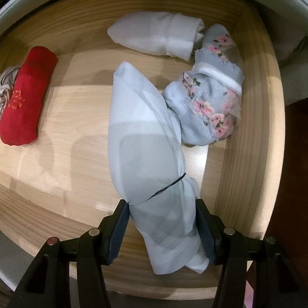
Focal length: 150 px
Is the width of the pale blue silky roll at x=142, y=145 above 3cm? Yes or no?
yes
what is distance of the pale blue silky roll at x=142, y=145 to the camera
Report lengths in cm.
8.1
